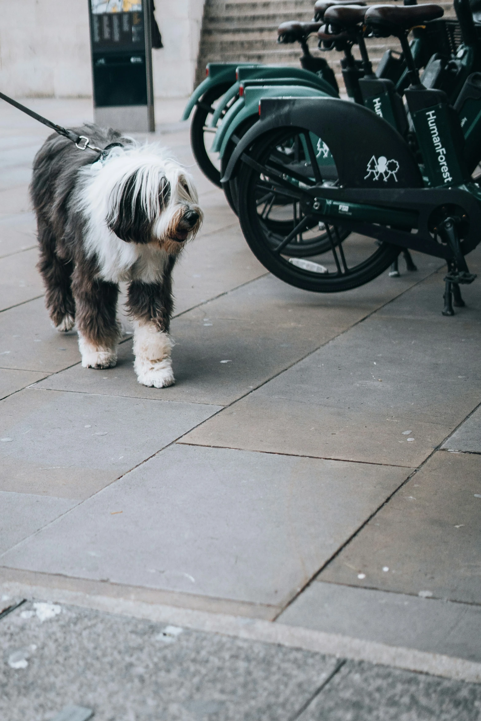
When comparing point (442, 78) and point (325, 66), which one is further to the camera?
point (325, 66)

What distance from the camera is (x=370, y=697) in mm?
2248

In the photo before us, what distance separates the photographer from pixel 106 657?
2.42 m

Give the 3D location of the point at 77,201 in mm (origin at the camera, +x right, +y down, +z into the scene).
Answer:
(-782, -764, 4484)

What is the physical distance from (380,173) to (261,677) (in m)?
3.78

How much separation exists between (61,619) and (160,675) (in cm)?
39

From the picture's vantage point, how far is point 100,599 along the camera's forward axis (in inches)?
105

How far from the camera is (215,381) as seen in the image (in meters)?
4.60

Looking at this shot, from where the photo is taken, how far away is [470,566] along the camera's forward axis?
287 cm

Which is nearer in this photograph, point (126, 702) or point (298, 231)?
point (126, 702)

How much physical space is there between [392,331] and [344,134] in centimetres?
120

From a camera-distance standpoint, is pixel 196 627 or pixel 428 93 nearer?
pixel 196 627

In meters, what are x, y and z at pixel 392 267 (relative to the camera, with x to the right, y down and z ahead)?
(1.06, -0.65, 6.54)

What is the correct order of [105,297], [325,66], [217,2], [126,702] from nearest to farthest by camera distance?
[126,702] < [105,297] < [325,66] < [217,2]

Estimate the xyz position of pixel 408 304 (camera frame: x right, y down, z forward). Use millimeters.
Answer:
(1056, -355, 5859)

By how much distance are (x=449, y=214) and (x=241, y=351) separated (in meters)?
1.51

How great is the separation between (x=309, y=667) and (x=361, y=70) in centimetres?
513

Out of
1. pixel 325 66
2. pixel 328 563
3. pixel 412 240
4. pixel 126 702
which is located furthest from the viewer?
pixel 325 66

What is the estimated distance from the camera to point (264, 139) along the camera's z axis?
571cm

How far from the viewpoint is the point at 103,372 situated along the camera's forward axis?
477cm

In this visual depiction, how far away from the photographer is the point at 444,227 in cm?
541

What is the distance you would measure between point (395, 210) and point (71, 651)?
12.4 feet

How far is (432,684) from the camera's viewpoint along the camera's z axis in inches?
90.1
